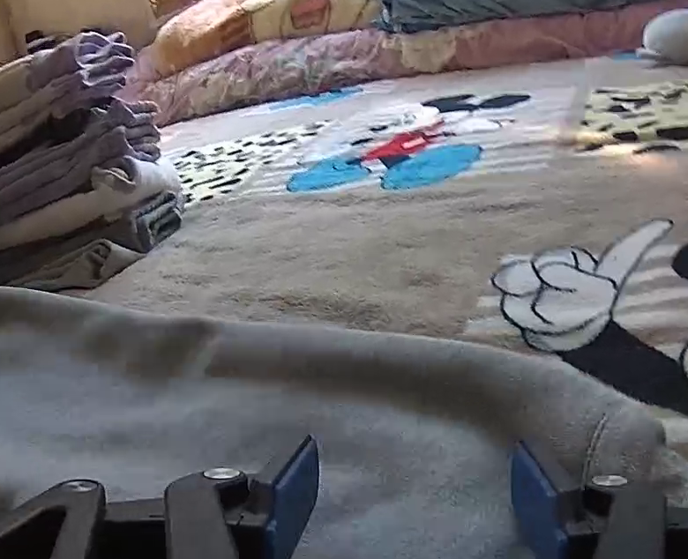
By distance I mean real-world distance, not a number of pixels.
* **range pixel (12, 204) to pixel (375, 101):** 57 centimeters
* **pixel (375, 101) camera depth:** 94 centimeters
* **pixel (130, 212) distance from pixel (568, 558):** 49 centimeters
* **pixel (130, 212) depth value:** 52 centimeters
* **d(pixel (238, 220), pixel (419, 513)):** 40 centimeters
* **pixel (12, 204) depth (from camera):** 51 centimeters
